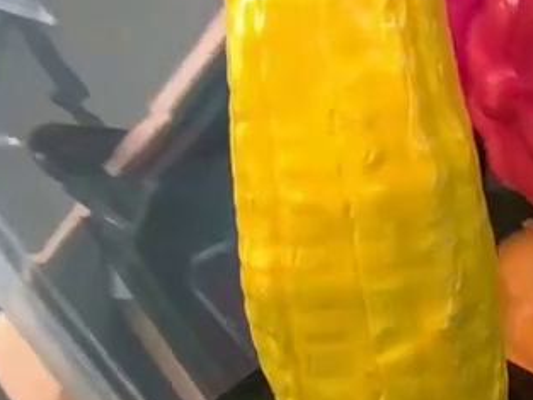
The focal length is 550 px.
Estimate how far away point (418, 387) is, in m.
0.075
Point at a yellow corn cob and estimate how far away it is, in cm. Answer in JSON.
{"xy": [361, 264], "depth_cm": 7.2}
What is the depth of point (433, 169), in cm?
7.0
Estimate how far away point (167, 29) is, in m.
0.272
